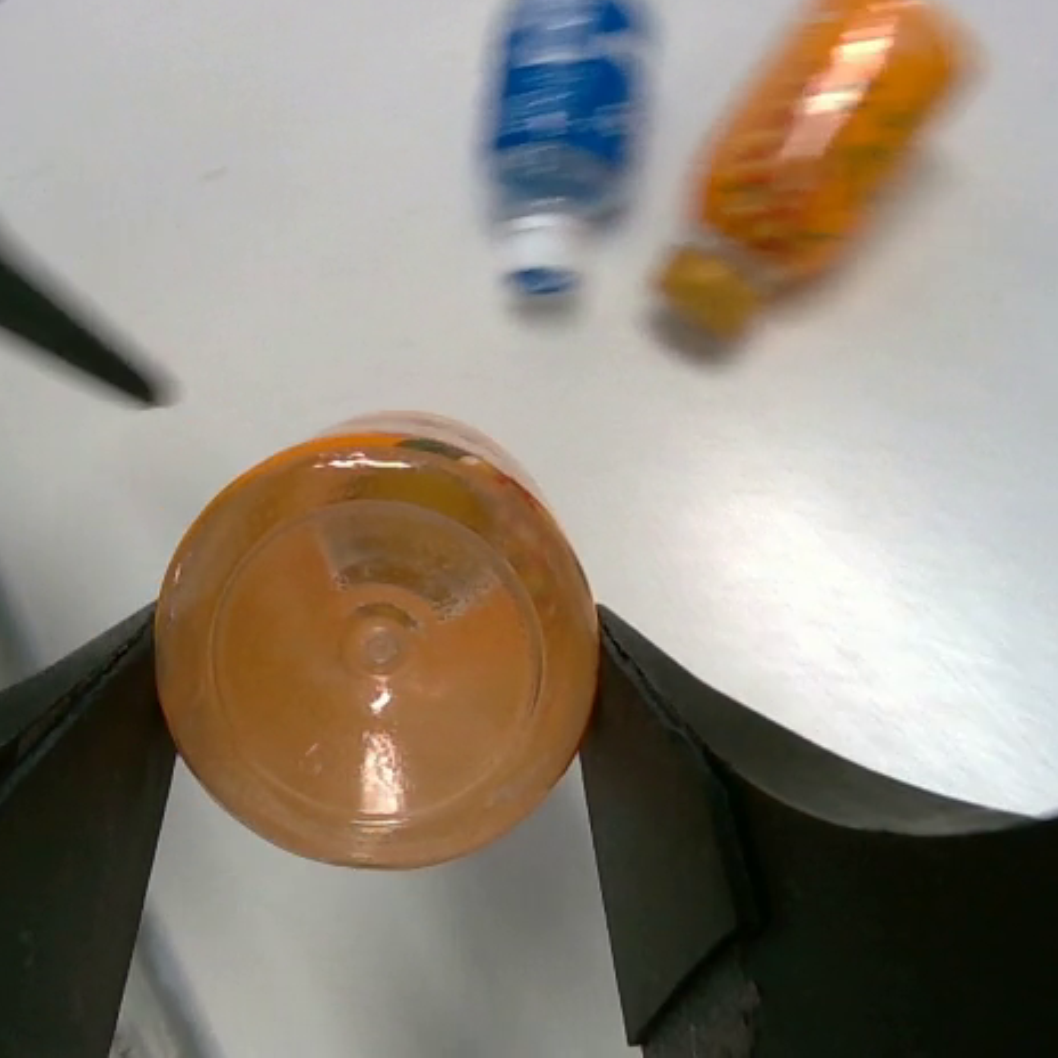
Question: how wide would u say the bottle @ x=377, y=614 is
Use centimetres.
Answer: 6.2 cm

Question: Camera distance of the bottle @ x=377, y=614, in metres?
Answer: 0.125 m

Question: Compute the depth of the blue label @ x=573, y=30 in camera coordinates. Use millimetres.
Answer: 339 mm

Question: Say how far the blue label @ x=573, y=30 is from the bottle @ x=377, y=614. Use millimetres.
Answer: 300 mm

